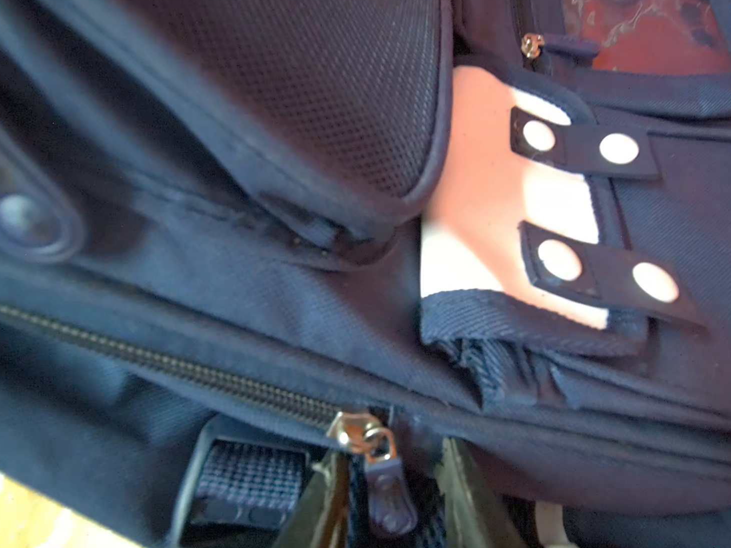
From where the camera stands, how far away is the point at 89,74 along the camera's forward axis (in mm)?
53

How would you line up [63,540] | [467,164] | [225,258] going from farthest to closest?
[63,540] → [467,164] → [225,258]

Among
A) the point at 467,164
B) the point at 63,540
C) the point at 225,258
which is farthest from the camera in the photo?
the point at 63,540

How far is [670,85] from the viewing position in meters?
0.15

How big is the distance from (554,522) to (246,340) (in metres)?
0.11

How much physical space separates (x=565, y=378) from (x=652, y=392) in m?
0.03

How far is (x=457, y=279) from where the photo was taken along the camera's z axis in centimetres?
9.6

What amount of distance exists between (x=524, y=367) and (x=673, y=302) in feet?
0.19

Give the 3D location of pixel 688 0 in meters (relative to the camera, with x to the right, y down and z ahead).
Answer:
(0.204, -0.162, 0.189)

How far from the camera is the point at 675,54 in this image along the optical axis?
178mm

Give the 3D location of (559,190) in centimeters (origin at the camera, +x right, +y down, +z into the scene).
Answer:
(7.2, -2.9, 11.8)

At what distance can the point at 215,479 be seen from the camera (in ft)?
0.31

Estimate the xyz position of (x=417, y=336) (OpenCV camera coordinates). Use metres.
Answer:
(0.015, 0.016, 0.093)

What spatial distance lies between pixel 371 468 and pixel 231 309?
4.8 centimetres

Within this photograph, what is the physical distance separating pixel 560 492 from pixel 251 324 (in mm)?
98

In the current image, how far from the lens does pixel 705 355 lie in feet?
0.32

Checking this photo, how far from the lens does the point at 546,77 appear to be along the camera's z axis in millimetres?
145

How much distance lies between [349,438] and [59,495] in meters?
0.09

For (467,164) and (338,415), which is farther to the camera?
(467,164)

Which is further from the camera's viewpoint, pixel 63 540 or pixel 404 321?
pixel 63 540

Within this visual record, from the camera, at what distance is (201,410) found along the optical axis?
105mm

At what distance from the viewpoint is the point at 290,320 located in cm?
8.3

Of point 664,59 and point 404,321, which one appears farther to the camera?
point 664,59
